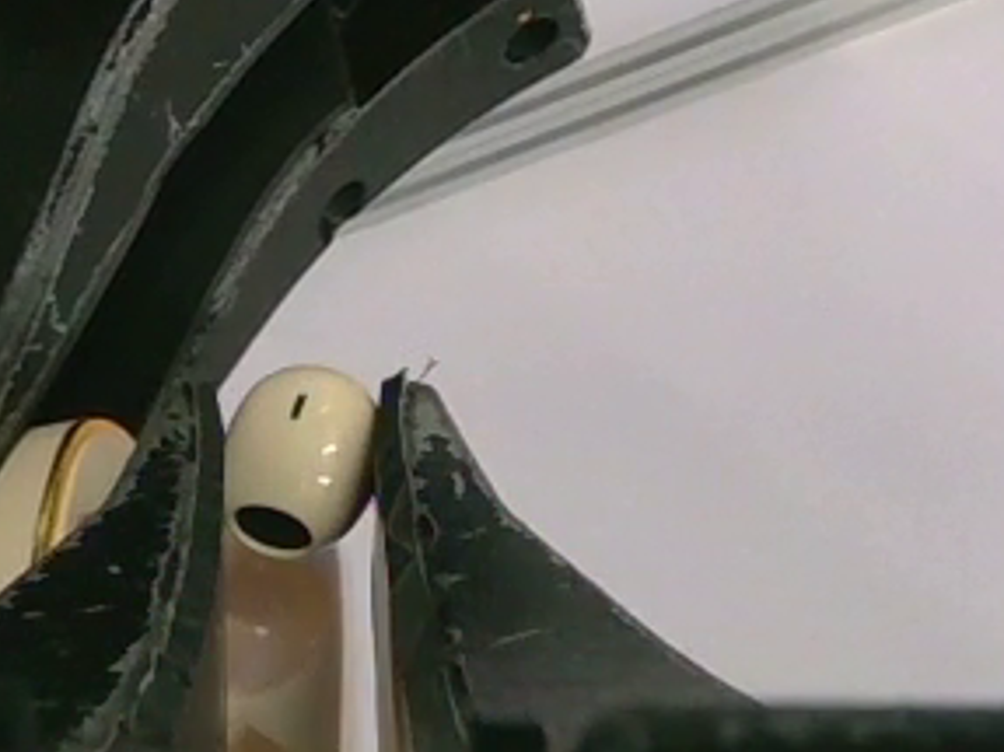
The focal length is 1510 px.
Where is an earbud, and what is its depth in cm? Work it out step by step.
Pixel: (306, 410)
Opposite edges: (289, 558), (306, 367)
Apparent span = sqrt((306 - 289)^2 + (558 - 367)^2) = 192 px
Physical span: about 1.7 cm
Depth = focal length * physical span / apparent span = 1510 * 1.7 / 192 = 13.4 cm
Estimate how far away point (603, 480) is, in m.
0.751
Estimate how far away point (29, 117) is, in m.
0.156
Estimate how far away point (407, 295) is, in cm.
85.9
